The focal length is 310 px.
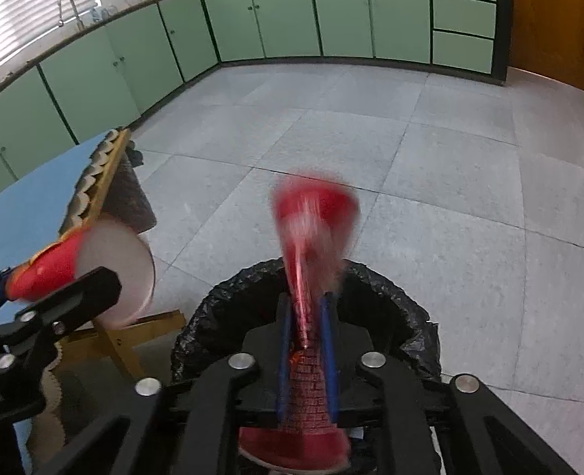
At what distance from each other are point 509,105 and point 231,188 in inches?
55.96

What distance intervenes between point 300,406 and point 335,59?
2.067 metres

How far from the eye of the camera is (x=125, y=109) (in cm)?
159.3

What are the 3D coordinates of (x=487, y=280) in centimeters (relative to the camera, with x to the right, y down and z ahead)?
(49.3, 11.6, 65.3)

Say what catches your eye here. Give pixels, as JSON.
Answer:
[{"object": "crushed red can", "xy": [307, 297]}]

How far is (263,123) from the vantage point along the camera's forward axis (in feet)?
4.451

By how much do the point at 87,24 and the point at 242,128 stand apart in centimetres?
160.1

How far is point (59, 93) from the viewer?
3.853 feet

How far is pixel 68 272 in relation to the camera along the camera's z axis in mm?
109

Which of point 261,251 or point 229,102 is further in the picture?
point 229,102

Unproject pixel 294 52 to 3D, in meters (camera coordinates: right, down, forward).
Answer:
(0.005, -1.273, 1.837)

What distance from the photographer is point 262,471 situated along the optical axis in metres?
0.282

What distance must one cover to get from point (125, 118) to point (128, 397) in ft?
6.619

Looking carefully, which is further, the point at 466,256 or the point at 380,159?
the point at 380,159

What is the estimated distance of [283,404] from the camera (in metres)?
0.067

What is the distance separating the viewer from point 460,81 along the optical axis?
1.370 m

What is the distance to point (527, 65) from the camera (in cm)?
141.9

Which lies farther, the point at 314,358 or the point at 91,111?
the point at 91,111
